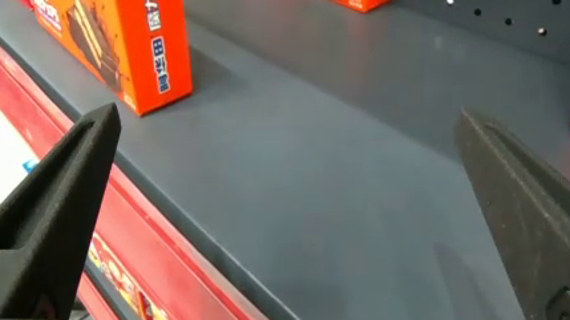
The depth of the orange box at column 101, row 7 is 0.25 metres.
The depth of the spot at column 174, row 219 is 0.22 metres.
The depth of the shelf at column 340, row 199 is 0.24 metres.
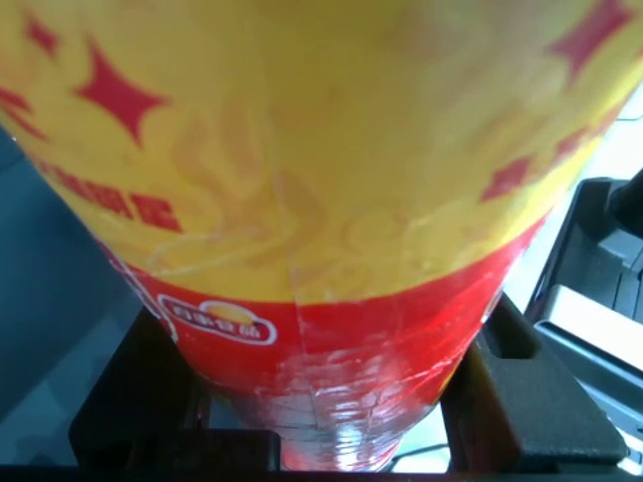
The depth of the spot at column 612, row 328 is 0.40 metres.
The depth of the spot at column 34, row 335 is 0.25 metres.
The depth of the spot at column 574, row 247 is 0.45 metres.
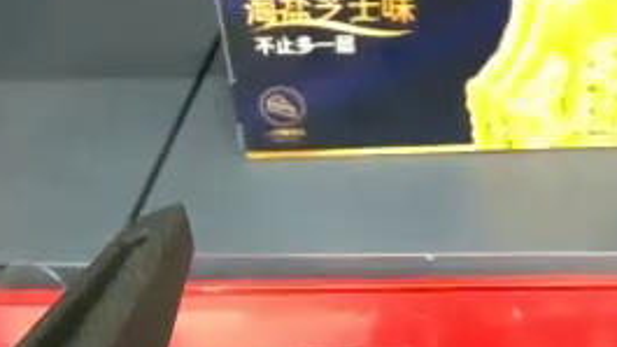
The depth of the spot at column 403, row 268 is 0.27 metres.
The depth of the spot at column 338, row 66 is 0.32 metres.
The depth of the spot at column 152, row 61 is 0.43 metres.
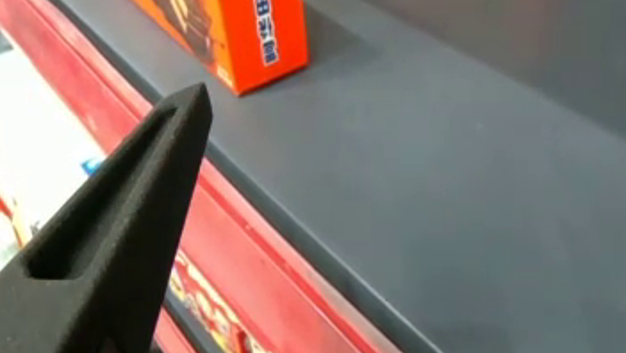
The depth of the spot at column 202, row 4 is 0.28 metres.
The depth of the bare shelf deck at column 507, row 159 is 0.25 metres.
The depth of the spot at column 485, row 343 is 0.20 metres.
